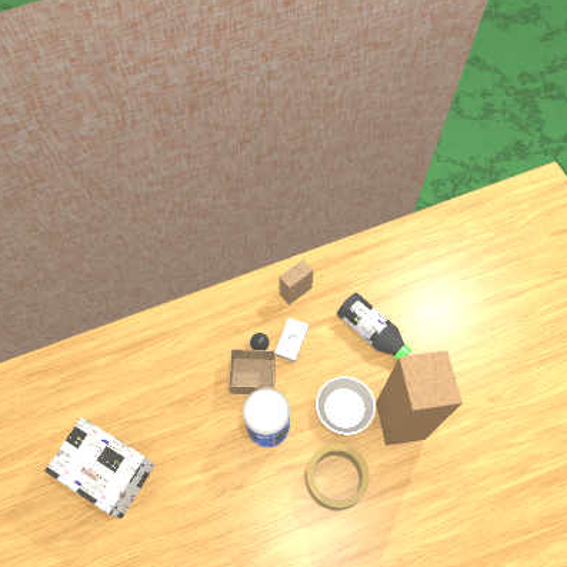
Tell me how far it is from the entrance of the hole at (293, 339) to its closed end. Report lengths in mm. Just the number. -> 6
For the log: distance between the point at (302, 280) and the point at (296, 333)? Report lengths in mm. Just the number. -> 97
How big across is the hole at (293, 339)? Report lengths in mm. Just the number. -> 20
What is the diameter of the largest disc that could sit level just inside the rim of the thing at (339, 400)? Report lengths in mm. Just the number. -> 93
